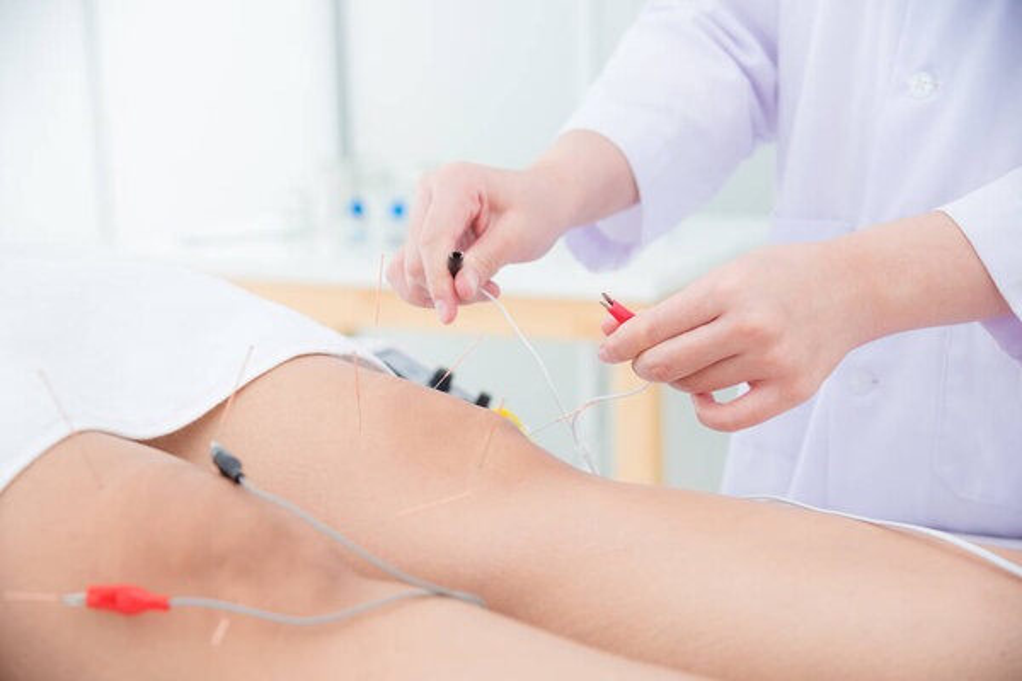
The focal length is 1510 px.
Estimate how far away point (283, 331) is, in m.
0.912
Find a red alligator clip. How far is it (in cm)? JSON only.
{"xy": [125, 600], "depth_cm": 68.3}
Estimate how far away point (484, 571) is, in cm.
80.7
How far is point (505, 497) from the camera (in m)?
0.839
